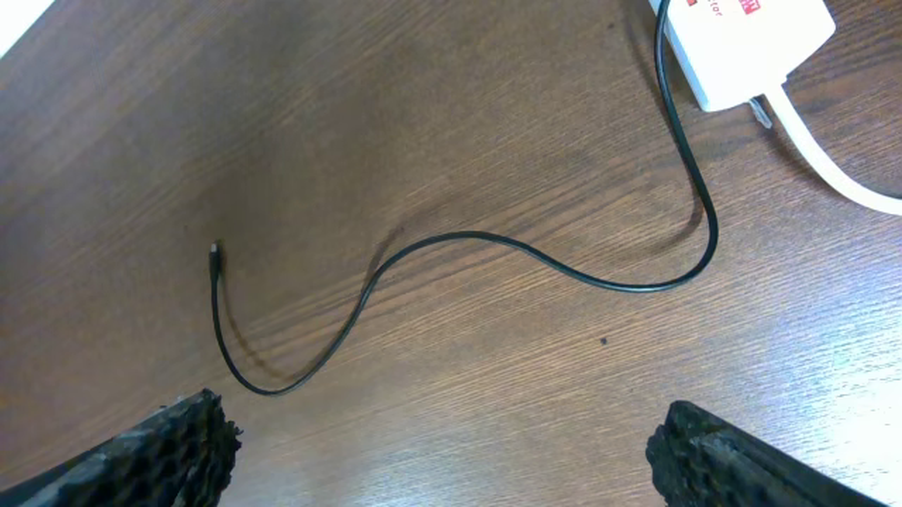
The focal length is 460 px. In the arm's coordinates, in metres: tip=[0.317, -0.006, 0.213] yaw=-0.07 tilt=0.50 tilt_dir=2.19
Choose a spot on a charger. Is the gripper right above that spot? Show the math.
Charger: at (743, 41)
Spot straight below the gripper: (560, 289)
Error right in the picture ≈ 0.096 m
Error up in the picture ≈ 0.140 m
Picture right, in the arm's axes = (cos(yaw), sin(yaw)) = (cos(-0.07), sin(-0.07)) = (0.998, -0.070)
Picture up, in the arm's axes = (-sin(yaw), cos(yaw)) = (0.070, 0.998)
Move = error right × picture right + error up × picture up = 0.096 × (0.998, -0.070) + 0.140 × (0.070, 0.998) = (0.106, 0.133) m
Goal = tip + move = (0.317, -0.006) + (0.106, 0.133) = (0.423, 0.127) m
Length of the move = √(0.106² + 0.133²) = 0.170 m
Lined up (within 0.02 m)? 0.170 ≥ 0.02, so no
